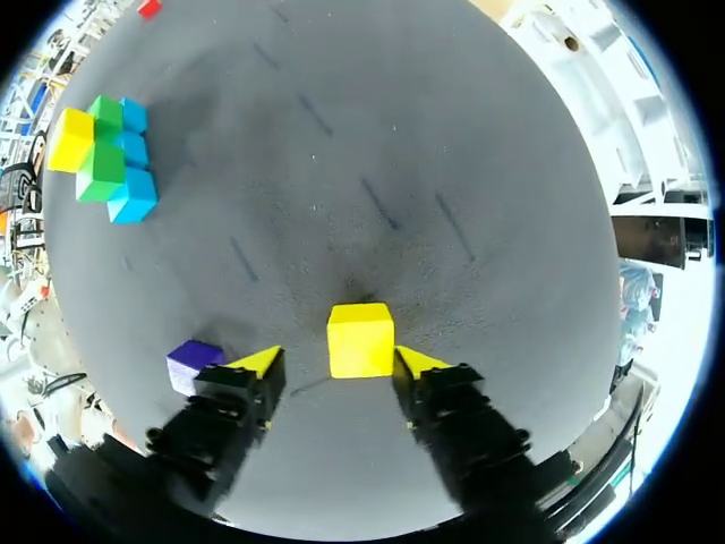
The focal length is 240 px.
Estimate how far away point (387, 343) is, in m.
0.10
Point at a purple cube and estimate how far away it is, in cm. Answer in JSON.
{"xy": [193, 356], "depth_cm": 12.2}
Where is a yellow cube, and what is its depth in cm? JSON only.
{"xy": [360, 329], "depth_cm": 10.4}
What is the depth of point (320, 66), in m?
0.12
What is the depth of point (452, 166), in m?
0.12
